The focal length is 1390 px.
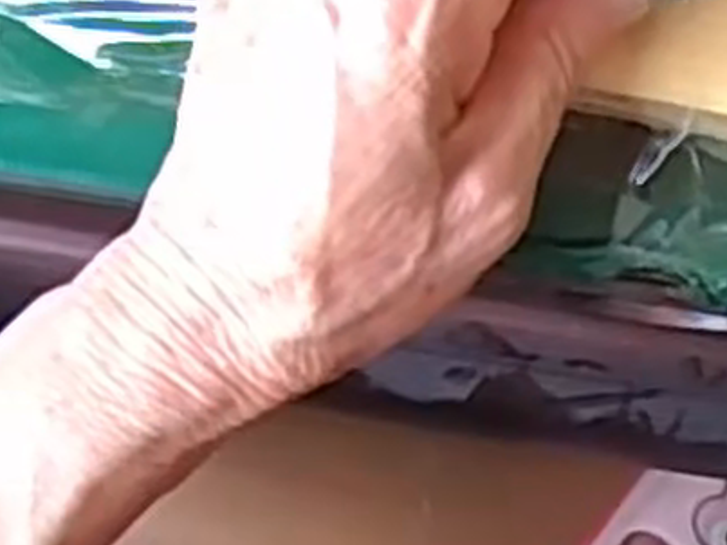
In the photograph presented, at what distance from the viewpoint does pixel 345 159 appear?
0.774 ft

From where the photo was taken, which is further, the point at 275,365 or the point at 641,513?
the point at 641,513

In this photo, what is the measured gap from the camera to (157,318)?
247mm

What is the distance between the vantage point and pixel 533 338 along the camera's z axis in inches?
18.17

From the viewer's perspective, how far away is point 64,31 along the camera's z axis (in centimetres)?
30.3

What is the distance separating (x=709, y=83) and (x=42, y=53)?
0.471ft

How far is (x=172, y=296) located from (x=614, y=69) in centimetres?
10.4

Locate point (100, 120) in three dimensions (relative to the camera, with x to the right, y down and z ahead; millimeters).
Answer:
(-58, -34, 304)

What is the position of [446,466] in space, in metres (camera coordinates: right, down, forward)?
(0.054, 0.125, 0.914)

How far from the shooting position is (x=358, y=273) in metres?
0.245

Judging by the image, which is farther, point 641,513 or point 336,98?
point 641,513

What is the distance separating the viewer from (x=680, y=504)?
32.01 inches

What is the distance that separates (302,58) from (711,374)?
264 mm

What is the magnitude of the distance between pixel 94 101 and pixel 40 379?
0.264 feet

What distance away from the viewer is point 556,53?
0.856ft

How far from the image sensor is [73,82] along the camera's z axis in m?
0.303

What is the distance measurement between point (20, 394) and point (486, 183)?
9.0 cm

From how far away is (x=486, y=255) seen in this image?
0.836 ft

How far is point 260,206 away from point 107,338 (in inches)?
1.41

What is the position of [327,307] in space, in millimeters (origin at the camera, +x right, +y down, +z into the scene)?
(-6, 6, 244)
